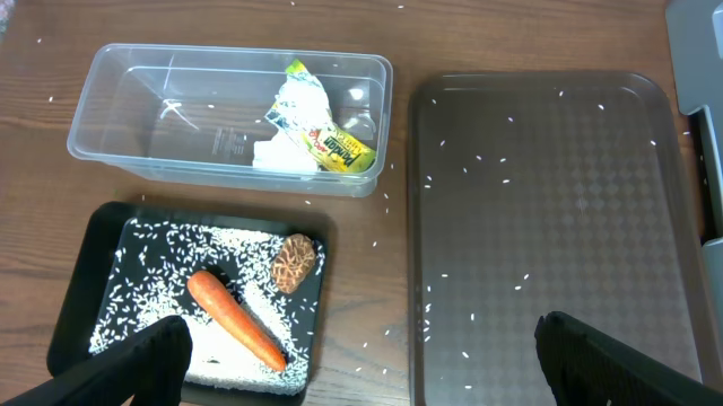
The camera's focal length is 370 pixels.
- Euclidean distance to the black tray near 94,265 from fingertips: 0.436 m.
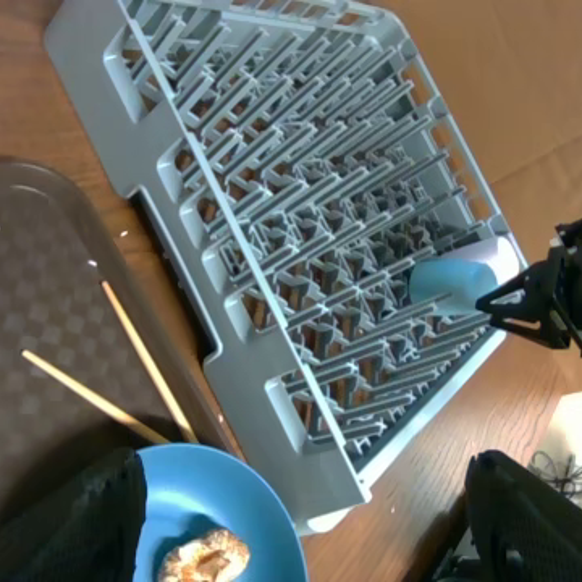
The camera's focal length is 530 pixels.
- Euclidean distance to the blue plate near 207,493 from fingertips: 0.307 m.
